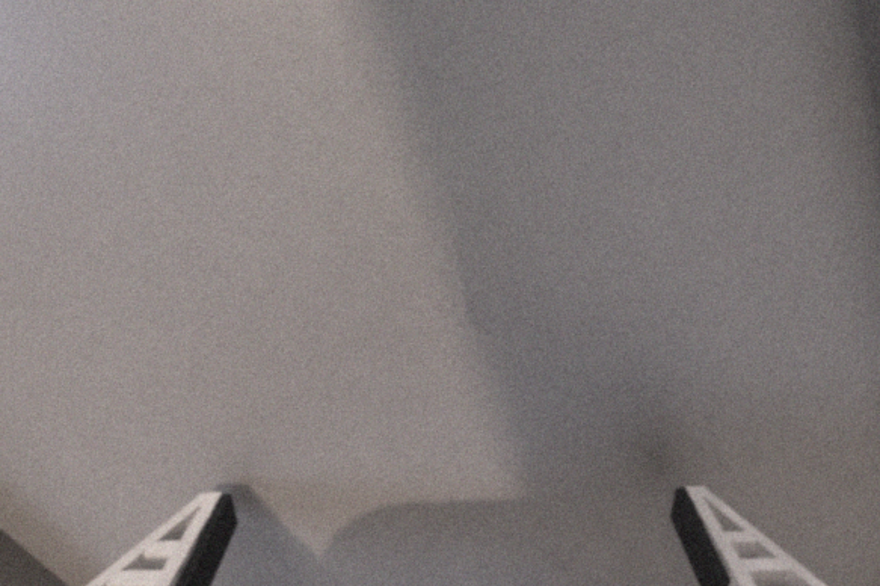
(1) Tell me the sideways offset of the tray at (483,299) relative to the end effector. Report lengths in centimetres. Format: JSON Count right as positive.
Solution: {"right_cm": 0.5}
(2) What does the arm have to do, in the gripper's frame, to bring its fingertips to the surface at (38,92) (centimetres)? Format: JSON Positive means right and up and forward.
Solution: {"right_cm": -5.5, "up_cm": 7.1, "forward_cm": 0.6}
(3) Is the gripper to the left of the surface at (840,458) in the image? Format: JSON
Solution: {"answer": true}
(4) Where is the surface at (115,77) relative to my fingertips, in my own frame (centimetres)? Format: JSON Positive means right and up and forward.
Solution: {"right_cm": -4.5, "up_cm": 7.2, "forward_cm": 0.6}
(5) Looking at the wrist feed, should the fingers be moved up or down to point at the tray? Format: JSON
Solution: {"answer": "up"}
